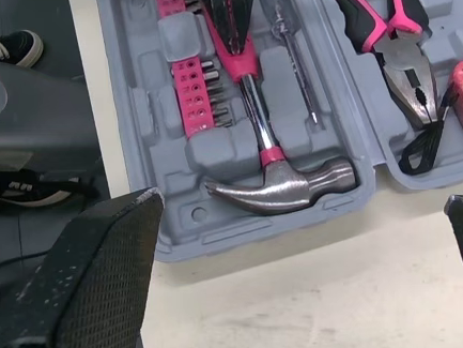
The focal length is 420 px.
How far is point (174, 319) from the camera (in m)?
0.21
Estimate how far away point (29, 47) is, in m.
1.09
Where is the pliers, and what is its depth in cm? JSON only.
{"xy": [392, 39], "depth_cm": 24.0}
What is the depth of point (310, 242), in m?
0.22
